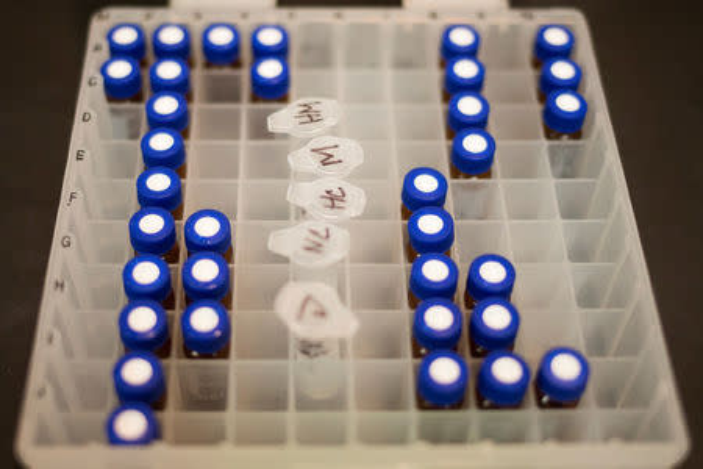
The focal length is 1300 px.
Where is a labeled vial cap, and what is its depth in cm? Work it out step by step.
Position in the image: (442, 379)
Edges: (438, 405), (447, 350)
Size in pixels = √((447 − 438)² + (405 − 350)²) = 56 px
True size ≈ 1.3 cm
Depth = focal length × true size / size in pixels = 1300 × 1.3 / 56 = 30.2 cm
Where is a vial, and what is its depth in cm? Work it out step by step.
Position in the image: (561, 379)
Edges: (549, 407), (572, 349)
Size in pixels = √((572 − 549)² + (407 − 349)²) = 62 px
True size ≈ 1.4 cm
Depth = focal length × true size / size in pixels = 1300 × 1.4 / 62 = 29.4 cm
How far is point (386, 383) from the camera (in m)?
0.310
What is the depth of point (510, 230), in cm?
33.4
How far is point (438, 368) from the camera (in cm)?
29.5
